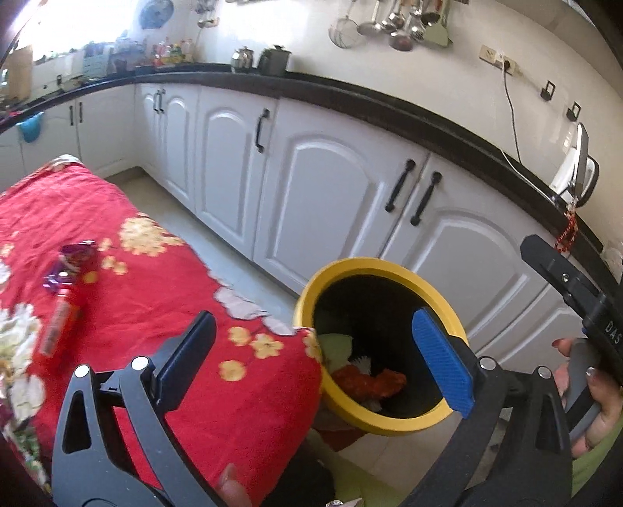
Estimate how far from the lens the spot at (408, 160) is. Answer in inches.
around 17.0 in
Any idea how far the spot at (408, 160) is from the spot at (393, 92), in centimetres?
around 64.2 cm
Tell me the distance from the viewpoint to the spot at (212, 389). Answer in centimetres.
around 14.1 cm
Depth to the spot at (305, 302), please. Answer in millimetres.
around 284 mm
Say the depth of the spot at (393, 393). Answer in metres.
around 0.367 m
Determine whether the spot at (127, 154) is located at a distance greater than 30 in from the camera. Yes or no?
yes
